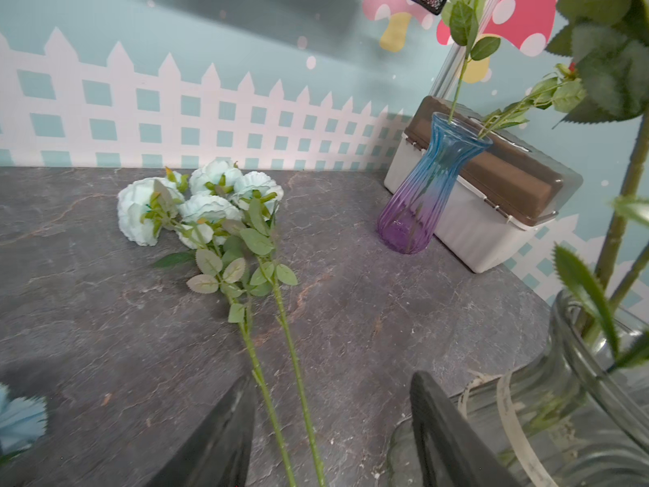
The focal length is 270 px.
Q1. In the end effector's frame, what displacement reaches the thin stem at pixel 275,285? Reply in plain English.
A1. The gripper should go 6.5cm to the left, 10.1cm down and 19.4cm forward.

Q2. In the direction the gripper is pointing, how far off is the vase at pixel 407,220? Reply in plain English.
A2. 38.2cm more.

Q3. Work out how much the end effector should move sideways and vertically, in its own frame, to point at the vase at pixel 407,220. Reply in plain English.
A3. In the end effector's frame, pointing the fingers straight at the vase at pixel 407,220 calls for a shift of 13.5cm to the right and 10.7cm down.

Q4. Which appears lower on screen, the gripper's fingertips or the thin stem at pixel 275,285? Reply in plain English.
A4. In the camera image, the gripper's fingertips appear lower than the thin stem at pixel 275,285.

